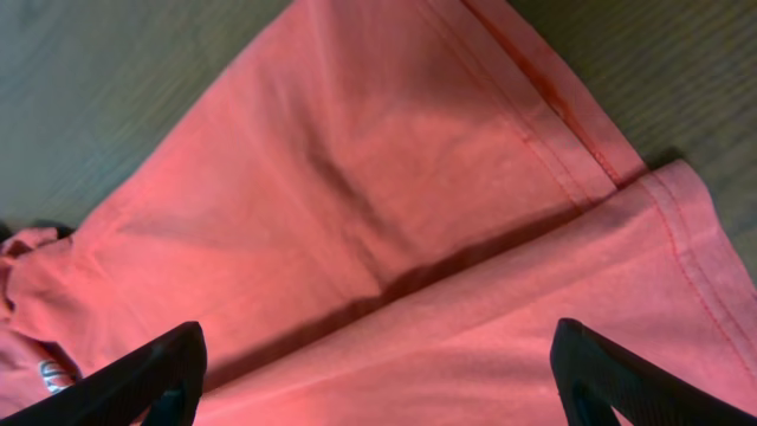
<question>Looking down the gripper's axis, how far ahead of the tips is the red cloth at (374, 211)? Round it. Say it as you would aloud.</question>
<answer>thirteen centimetres</answer>
